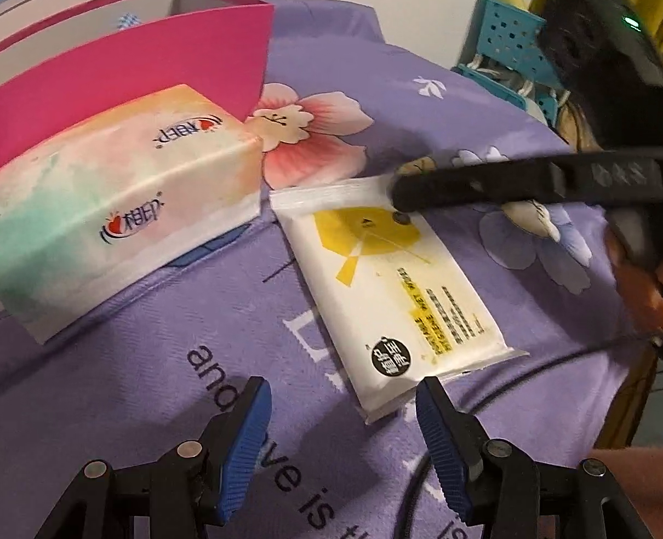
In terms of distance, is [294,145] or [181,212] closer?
[181,212]

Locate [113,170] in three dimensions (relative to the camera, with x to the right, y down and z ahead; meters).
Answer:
(-0.083, -0.039, 0.105)

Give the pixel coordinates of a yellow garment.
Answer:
(658, 6)

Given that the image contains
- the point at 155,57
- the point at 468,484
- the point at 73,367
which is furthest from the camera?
the point at 155,57

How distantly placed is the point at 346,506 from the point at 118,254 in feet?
0.428

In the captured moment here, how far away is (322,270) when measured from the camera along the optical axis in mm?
149

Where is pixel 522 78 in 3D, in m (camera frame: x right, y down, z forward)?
(0.459, -0.484, 0.633)

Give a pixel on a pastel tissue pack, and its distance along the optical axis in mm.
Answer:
(123, 208), 104 mm

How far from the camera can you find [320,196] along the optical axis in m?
0.178

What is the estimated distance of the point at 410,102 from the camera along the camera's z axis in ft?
0.975

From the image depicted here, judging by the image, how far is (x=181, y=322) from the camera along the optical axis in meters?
0.132

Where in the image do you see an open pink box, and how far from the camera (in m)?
(133, 72), 0.135 m

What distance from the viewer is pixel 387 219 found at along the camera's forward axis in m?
0.175

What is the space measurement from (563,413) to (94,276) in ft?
0.754

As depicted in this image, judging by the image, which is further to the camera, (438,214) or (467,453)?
(438,214)

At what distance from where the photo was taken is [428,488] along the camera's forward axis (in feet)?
0.351

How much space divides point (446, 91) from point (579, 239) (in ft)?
0.738

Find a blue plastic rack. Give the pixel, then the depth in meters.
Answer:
[505,44], 0.599 meters

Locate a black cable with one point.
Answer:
(532, 367)

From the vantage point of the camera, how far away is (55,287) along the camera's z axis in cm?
9.7

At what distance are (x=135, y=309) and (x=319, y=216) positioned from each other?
99mm

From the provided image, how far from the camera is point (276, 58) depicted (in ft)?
1.071

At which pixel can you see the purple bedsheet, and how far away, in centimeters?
(150, 406), 10.9 centimeters
